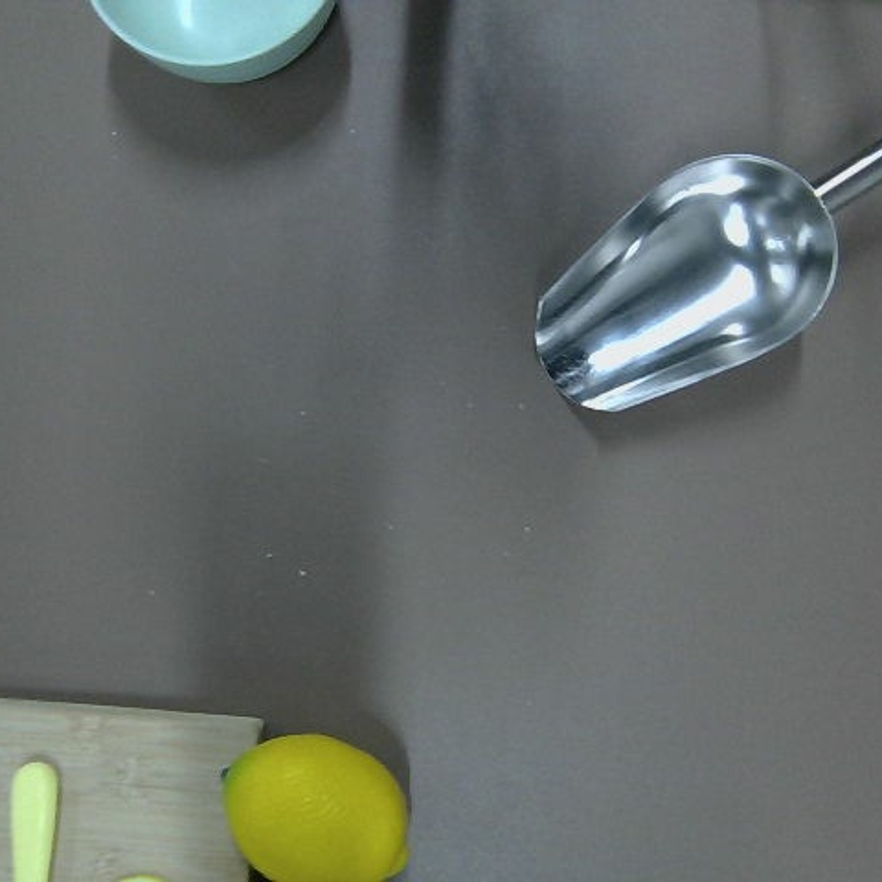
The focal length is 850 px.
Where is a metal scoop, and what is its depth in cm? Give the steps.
Pixel: (715, 271)
Edge pixels: (731, 154), (813, 317)
Apparent span = √((813 - 731)² + (317 - 154)²) = 182 px
Physical span ≈ 8.8 cm
Depth = focal length × physical span / apparent span = 850 × 8.8 / 182 = 41.1 cm
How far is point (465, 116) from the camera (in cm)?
45.8
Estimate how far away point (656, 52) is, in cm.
45.7
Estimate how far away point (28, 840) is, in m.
0.410
